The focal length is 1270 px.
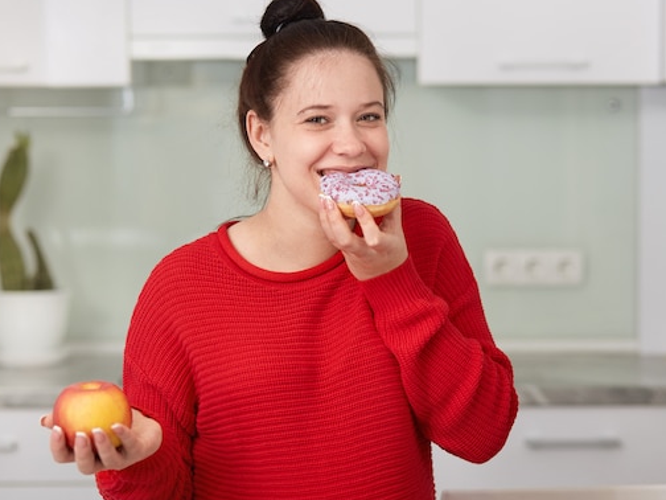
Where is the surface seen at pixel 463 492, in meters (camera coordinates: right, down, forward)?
(0.18, 0.34, 1.75)

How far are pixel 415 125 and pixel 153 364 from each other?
1.68 m

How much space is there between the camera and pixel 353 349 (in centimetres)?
157

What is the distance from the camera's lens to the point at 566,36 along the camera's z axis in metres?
2.76

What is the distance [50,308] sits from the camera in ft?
9.80

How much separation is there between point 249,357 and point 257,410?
65 mm

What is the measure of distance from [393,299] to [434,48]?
53.2 inches

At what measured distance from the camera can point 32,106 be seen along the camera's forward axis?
10.3ft

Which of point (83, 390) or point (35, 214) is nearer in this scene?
point (83, 390)

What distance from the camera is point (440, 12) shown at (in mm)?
2767

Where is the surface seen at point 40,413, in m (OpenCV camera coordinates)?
(-0.62, 0.35, 2.71)

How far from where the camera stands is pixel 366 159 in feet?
4.99

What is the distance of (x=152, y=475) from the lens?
57.7 inches

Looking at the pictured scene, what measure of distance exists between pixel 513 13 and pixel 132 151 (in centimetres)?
101

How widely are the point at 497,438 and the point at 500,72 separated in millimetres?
1376

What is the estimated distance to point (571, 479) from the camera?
2726 millimetres

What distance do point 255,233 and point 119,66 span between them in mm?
1270

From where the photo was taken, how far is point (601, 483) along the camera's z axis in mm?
2713

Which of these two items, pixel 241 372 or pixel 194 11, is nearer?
pixel 241 372

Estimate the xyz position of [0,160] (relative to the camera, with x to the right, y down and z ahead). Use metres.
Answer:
(-0.82, -0.22, 3.18)
